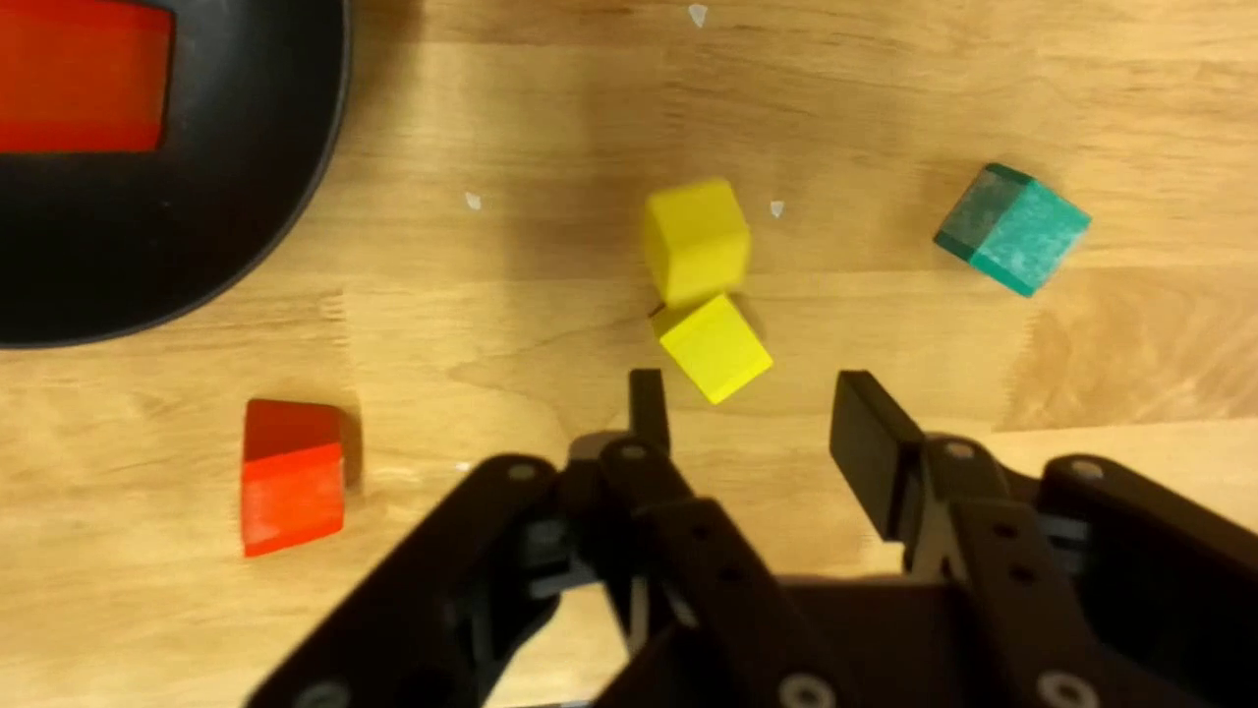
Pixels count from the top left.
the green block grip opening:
4.0 centimeters
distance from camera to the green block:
25.0 centimeters
